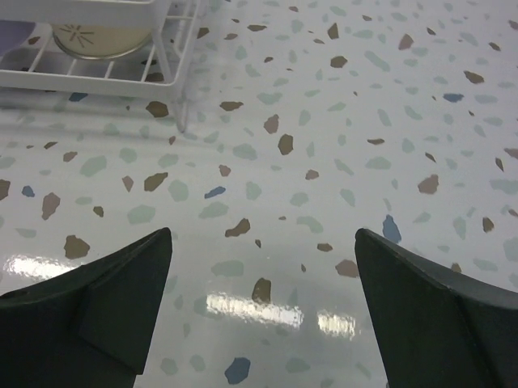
How much space is there between your fingertips and the dish rack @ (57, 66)? Measure in cm. Reply in plain English. -> Measured at the fingertips, my distance to the dish rack is 27.0 cm.
Please report the distance between the lens and the beige cup. Measure in cm. Reply in plain English. -> As far as I can tell, the beige cup is 21.6 cm from the camera.
Determine the left-right offset of the beige cup from the fingertips. Measure in cm. Reply in plain English. -> For the fingers to line up with the beige cup, the hand should shift 12.3 cm left.
